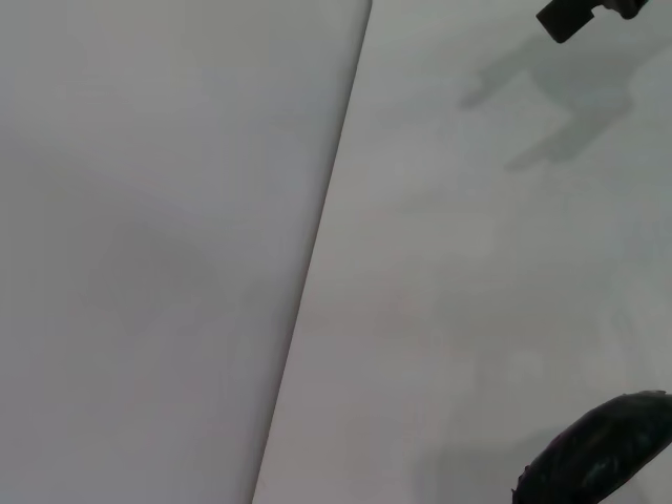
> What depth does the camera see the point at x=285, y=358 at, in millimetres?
about 467 millimetres
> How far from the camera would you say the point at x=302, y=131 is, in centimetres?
about 48.7 centimetres
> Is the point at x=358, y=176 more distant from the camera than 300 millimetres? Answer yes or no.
yes
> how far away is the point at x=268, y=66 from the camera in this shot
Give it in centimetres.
about 45.0 centimetres
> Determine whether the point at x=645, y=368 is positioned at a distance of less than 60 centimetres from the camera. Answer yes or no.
yes
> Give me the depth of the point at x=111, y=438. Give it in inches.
about 13.3 inches
